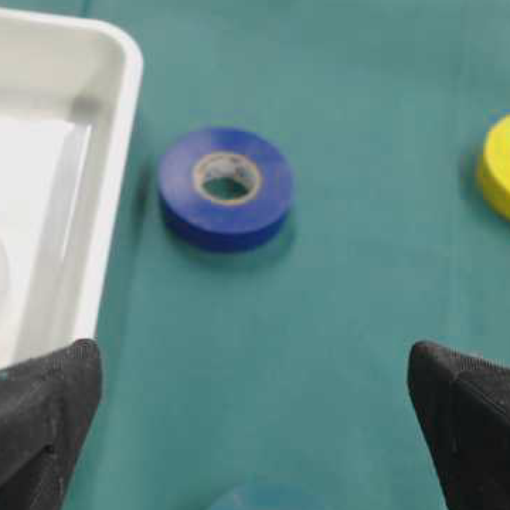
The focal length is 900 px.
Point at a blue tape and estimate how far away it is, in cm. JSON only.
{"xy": [214, 223], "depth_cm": 47.4}
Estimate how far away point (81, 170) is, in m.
0.505
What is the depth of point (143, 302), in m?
0.467
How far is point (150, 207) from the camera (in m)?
0.497
